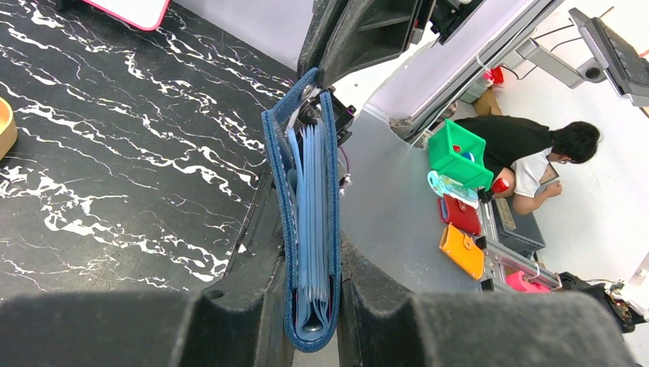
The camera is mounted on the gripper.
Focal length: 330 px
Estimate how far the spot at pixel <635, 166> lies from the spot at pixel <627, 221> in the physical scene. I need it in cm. About 35.2 cm.
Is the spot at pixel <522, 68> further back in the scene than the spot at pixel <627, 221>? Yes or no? No.
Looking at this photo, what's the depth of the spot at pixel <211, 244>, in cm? About 46.1 cm.
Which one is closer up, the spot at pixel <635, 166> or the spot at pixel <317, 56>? The spot at pixel <317, 56>.
